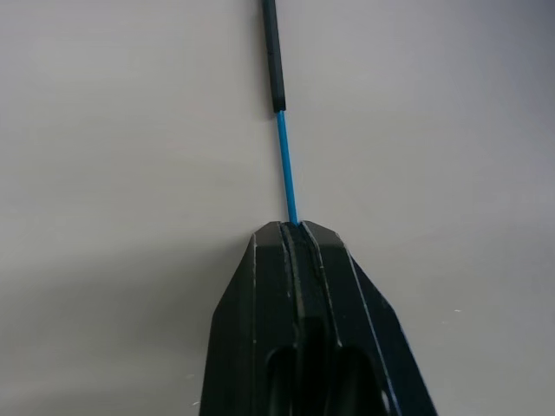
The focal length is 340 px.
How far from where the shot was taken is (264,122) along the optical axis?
10.3cm

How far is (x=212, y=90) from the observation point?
4.00 inches

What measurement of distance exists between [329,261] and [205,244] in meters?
0.045

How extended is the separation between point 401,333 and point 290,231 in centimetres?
3.5

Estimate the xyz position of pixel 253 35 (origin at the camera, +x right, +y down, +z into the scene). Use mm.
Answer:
(-7, -52, 101)

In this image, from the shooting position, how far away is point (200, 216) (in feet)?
0.333

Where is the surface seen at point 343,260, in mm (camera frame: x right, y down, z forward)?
(14, 11, 69)

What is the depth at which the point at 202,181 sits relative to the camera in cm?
10.2

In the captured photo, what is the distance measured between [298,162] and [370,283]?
0.165ft

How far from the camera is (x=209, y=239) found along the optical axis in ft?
0.332

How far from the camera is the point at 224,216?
0.102 metres

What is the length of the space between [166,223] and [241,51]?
0.185ft

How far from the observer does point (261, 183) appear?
104mm

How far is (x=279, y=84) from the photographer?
99 mm

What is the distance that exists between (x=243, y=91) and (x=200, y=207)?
0.123ft

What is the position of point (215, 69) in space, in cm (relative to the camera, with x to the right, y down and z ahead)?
(-1.9, -4.2, 10.1)

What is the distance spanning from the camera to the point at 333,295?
6.3 cm

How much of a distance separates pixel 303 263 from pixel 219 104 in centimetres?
5.8

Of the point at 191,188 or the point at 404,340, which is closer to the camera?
the point at 404,340
